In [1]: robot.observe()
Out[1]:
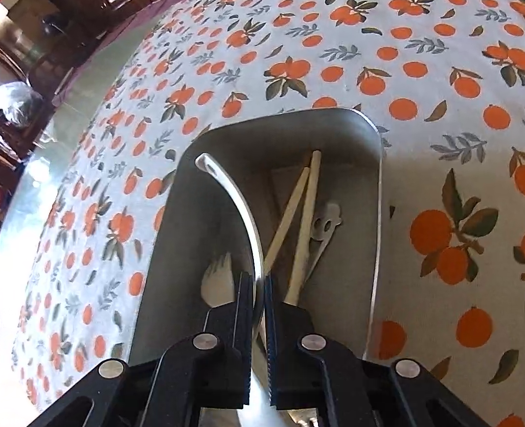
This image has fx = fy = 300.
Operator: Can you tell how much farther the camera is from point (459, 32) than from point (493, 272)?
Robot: 6.5 cm.
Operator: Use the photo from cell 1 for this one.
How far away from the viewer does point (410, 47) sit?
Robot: That's 20.6 cm.
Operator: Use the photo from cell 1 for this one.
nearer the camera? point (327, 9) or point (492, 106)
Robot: That would be point (492, 106).
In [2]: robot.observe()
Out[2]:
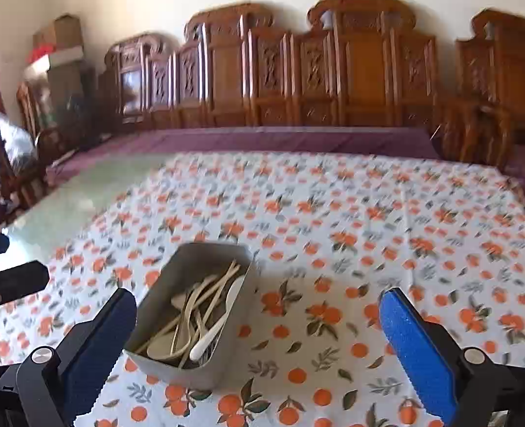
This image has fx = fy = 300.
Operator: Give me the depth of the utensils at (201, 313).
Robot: That's 37.6 cm.
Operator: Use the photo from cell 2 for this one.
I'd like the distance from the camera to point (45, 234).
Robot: Maybe 63.7 cm.
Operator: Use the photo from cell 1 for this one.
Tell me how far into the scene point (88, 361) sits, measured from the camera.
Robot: 22.9 cm from the camera.
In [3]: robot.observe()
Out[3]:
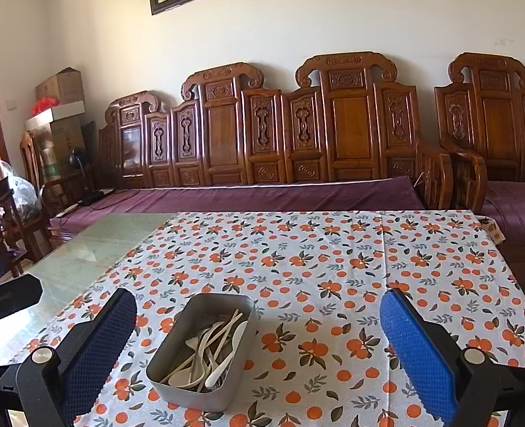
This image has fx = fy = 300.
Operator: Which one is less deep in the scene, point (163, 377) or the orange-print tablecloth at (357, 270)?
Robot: It looks like point (163, 377) is nearer.
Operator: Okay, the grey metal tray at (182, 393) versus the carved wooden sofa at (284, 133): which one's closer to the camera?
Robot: The grey metal tray is closer to the camera.
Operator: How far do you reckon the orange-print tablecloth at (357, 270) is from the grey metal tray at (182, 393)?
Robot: Around 42.9 cm.
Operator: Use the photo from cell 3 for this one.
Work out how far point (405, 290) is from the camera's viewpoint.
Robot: 52.6 cm or so.
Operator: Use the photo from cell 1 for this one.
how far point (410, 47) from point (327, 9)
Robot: approx 12.6 cm
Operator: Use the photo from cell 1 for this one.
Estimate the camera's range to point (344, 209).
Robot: I'd estimate 17.8 cm.
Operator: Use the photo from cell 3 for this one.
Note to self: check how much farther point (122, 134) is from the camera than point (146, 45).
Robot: That's about 25.2 cm.
